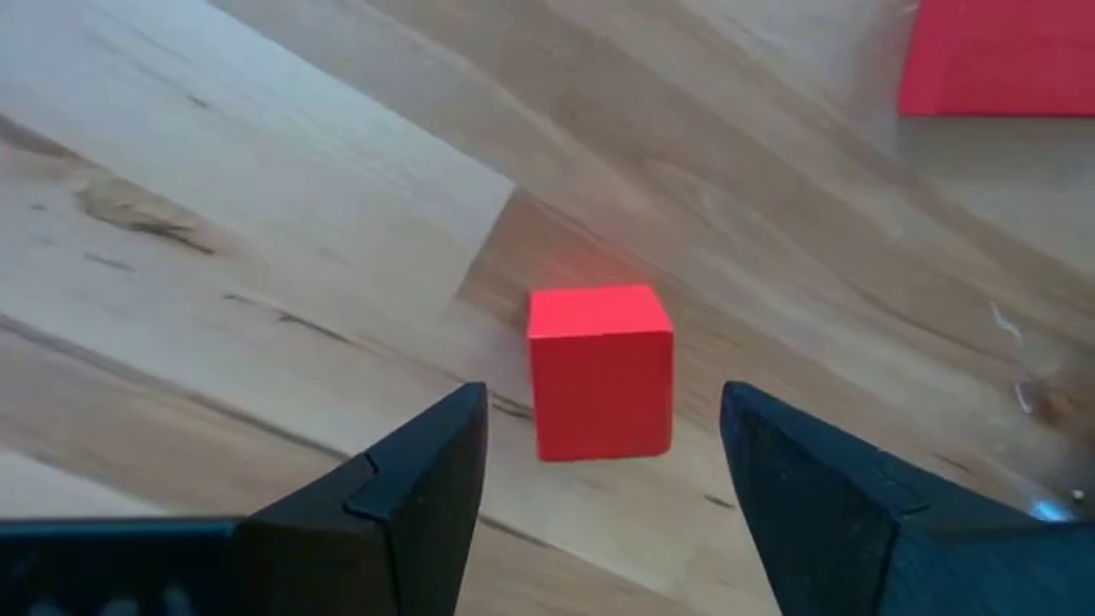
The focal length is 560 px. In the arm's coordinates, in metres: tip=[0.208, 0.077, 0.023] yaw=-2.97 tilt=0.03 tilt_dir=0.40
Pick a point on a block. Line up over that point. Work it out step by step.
Block: at (599, 327)
Spot straight below the gripper: (610, 383)
Gap right in the image ~ -0.003 m
Gap up in the image ~ 0.011 m
Image right, in the arm's axes = (cos(yaw), sin(yaw)) = (cos(-2.97), sin(-2.97)) = (-0.985, -0.171)
Image up, in the arm's axes = (-sin(yaw), cos(yaw)) = (0.171, -0.985)
Move = gap right * image right + gap up * image up = -0.003 * (-0.985, -0.171) + 0.011 * (0.171, -0.985) = (0.005, -0.010) m
Target = tip + move = (0.208, 0.077) + (0.005, -0.010) = (0.213, 0.067) m
Distance to move = sqrt(0.005**2 + (-0.010)**2) = 0.011 m
Lined up before moving (within 0.02 m)? 0.011 < 0.02, so yes
